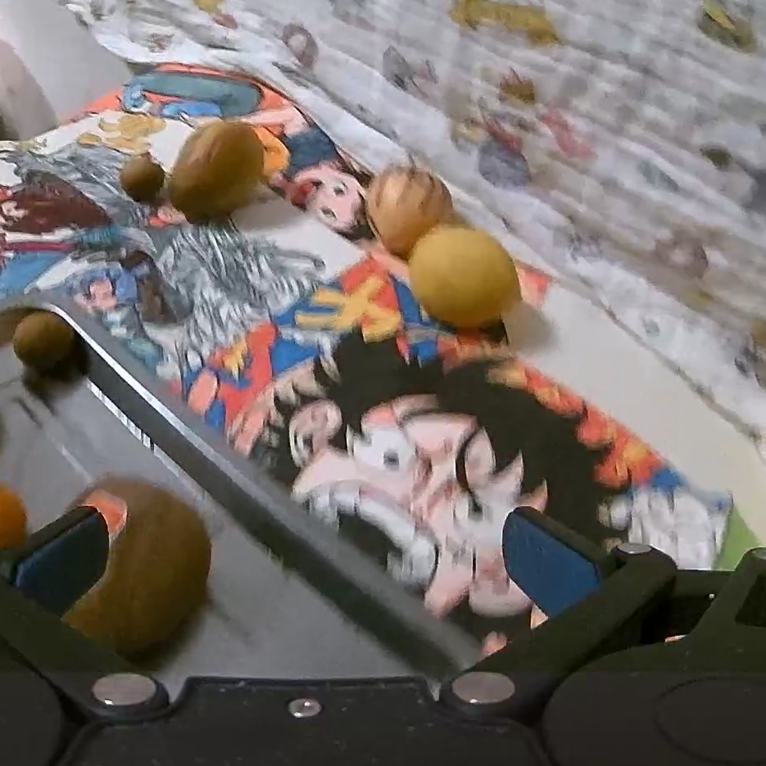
Question: Does the yellow round fruit @ <460, 271> stretch wider than 9 centimeters?
Answer: no

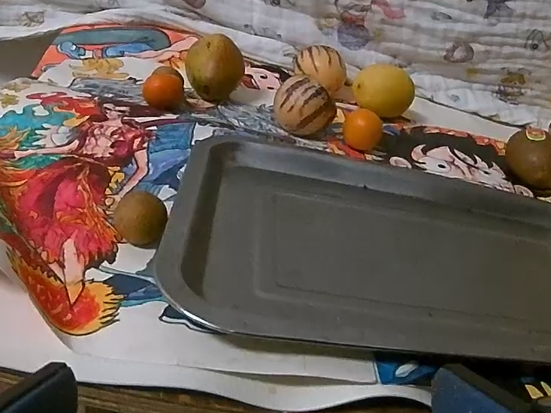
Question: Does the striped melon @ <306, 107> stretch wider than 2 centimeters?
Answer: yes

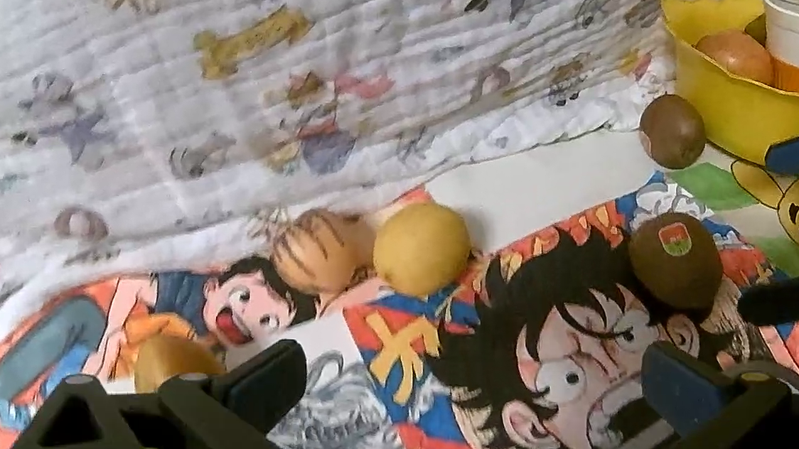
Question: Does the yellow lemon @ <424, 245> stretch wider than 10 centimeters?
Answer: no

